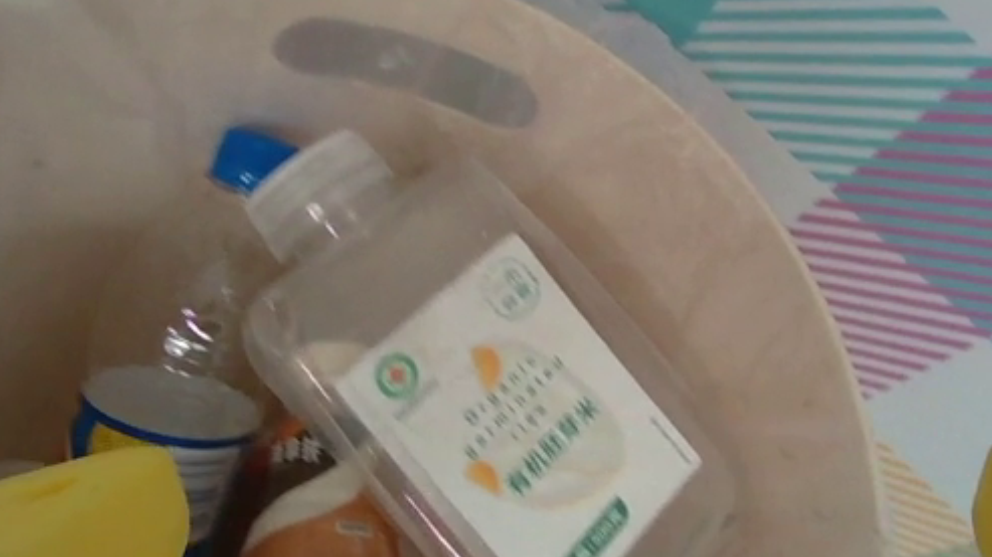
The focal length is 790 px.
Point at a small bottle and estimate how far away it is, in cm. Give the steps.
Position in the image: (433, 332)
Opposite edges: (370, 488), (600, 287)
Apparent span = sqrt((600 - 370)^2 + (488 - 287)^2) = 305 px
Actual span ≈ 8.6 cm
Depth = focal length * actual span / apparent span = 790 * 8.6 / 305 = 22.3 cm
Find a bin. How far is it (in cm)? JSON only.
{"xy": [97, 71], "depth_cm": 21.2}
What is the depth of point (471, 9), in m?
0.24
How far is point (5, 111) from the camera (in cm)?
19.7
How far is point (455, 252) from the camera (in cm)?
22.7
